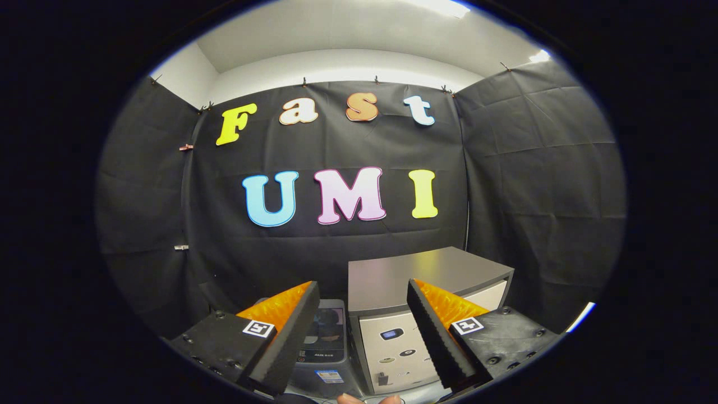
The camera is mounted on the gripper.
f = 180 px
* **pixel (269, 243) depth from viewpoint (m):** 0.852
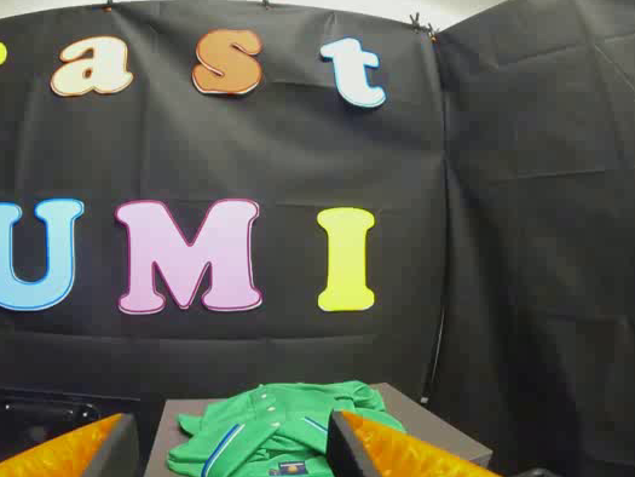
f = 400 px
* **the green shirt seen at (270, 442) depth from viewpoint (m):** 0.385
